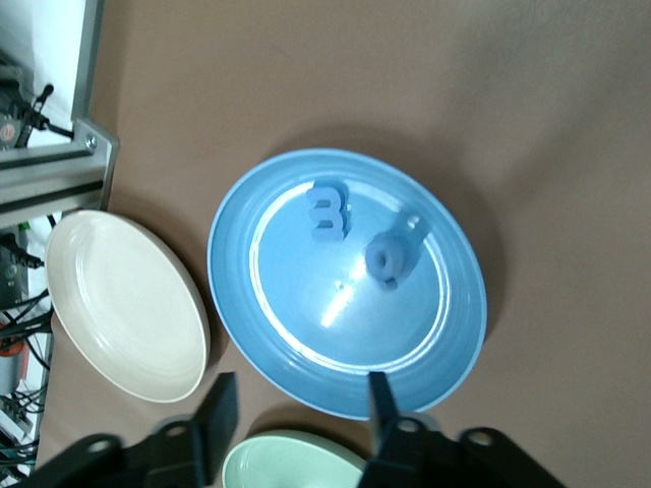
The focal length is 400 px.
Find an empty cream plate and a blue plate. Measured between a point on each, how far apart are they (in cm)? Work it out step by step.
Empty cream plate: pixel (123, 306), depth ≈ 39.2 cm
Blue plate: pixel (448, 337), depth ≈ 25.4 cm
Difference across the image ≈ 28.2 cm
Depth difference = 39.2 - 25.4 = 13.8 cm
Total distance = sqrt(difference across the image^2 + depth difference^2) = sqrt(28.2^2 + 13.8^2) = 31.4 cm
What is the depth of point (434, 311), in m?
0.258
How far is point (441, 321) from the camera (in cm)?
25.6
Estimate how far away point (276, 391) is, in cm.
35.6
